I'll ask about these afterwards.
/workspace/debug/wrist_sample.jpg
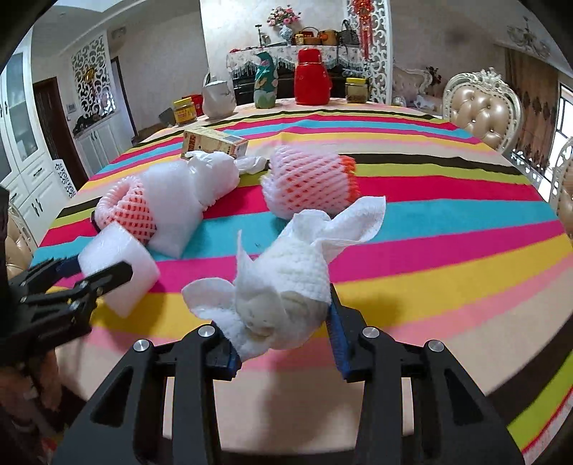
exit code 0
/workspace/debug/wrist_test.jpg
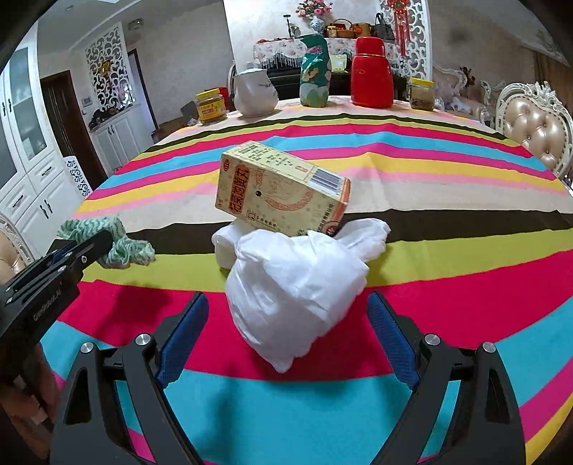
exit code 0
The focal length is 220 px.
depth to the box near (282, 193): 6 in
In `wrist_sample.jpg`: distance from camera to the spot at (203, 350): 3 in
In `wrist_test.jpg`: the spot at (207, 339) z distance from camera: 5 in
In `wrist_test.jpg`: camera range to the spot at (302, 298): 3 in
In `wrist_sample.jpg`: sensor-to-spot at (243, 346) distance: 3 in
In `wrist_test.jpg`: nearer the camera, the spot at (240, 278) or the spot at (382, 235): the spot at (240, 278)
